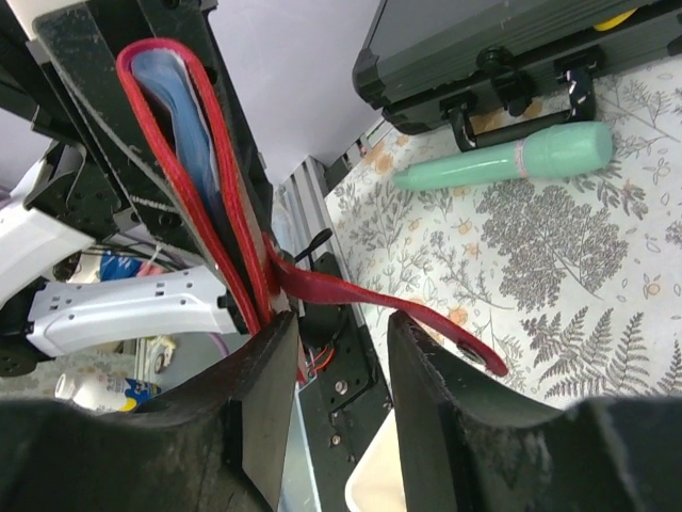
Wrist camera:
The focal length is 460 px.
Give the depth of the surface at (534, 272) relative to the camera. Estimated at 39.5 cm.
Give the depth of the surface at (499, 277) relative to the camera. Estimated at 41.7 cm.
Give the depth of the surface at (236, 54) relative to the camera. Estimated at 61.2 cm.
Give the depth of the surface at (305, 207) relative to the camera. Estimated at 70.2 cm.
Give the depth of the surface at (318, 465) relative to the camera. Estimated at 48.9 cm.
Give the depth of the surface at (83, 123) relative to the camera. Estimated at 20.5 cm.
